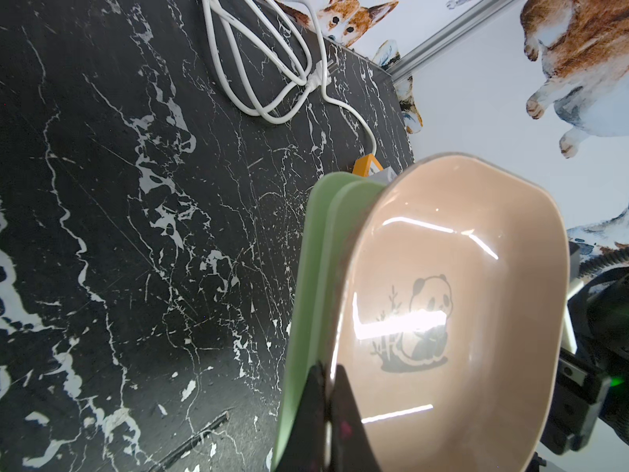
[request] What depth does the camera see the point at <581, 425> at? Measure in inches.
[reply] 7.3 inches.
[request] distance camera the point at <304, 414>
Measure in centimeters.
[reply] 6.9 centimeters.
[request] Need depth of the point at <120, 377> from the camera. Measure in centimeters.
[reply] 19.9 centimeters.
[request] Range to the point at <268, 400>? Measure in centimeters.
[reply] 27.3 centimeters.
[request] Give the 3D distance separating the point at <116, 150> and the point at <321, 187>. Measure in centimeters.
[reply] 19.7 centimeters.
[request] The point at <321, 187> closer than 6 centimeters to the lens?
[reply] No.
